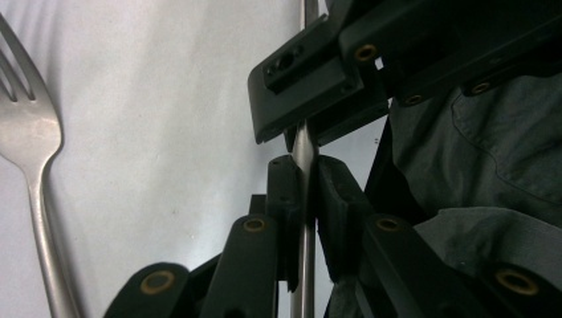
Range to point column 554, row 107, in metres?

Approximately 0.207 m.

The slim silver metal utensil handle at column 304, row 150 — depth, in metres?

Estimated at 0.091 m.

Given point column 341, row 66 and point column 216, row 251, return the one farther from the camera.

That's point column 216, row 251.

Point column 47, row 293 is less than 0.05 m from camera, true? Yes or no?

No.

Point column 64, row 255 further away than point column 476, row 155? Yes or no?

No.

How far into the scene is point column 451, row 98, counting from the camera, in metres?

Roughly 0.229 m from the viewpoint.

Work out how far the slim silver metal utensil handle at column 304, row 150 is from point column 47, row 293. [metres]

About 0.122 m apart.

